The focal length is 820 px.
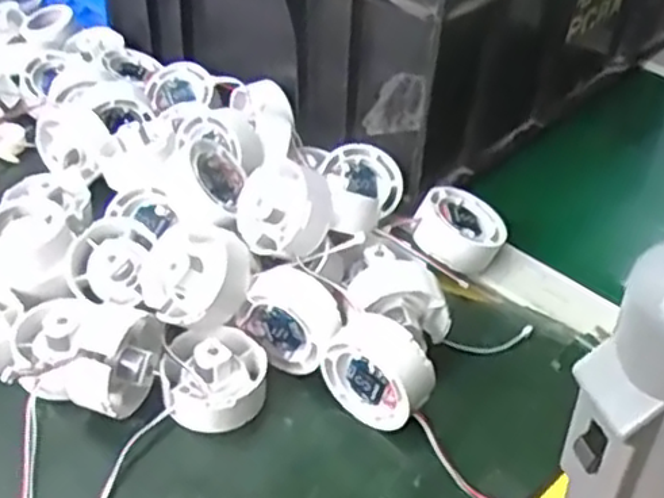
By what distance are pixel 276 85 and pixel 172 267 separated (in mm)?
218

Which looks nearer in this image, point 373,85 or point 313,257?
point 313,257

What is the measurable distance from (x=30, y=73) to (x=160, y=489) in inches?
14.94

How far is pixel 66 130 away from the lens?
0.556 meters

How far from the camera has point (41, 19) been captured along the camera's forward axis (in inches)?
28.42

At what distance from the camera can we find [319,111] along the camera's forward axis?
0.594m

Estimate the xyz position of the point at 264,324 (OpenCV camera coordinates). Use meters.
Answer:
(-0.036, 0.041, 0.443)

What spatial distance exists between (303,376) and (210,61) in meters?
0.312

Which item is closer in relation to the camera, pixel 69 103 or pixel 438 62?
pixel 438 62

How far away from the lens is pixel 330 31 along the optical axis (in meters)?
0.566

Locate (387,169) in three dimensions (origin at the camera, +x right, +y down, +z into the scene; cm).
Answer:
(3.6, -5.2, 54.4)

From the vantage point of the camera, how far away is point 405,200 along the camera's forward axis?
54.0 cm

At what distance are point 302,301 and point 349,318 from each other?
2.7cm

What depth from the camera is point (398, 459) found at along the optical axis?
1.327 ft

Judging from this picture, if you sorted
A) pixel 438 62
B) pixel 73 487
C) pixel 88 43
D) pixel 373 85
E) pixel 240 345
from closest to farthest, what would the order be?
pixel 73 487
pixel 240 345
pixel 438 62
pixel 373 85
pixel 88 43

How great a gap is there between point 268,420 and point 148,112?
26.8 centimetres

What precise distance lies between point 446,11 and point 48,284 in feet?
0.908

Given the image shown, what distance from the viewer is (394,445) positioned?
0.412m

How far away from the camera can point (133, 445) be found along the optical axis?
1.330 ft

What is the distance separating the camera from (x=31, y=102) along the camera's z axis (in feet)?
2.062

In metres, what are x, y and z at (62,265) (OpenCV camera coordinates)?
(-0.156, 0.010, 0.469)

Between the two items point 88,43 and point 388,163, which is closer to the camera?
point 388,163

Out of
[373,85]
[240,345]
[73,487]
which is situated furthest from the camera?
[373,85]
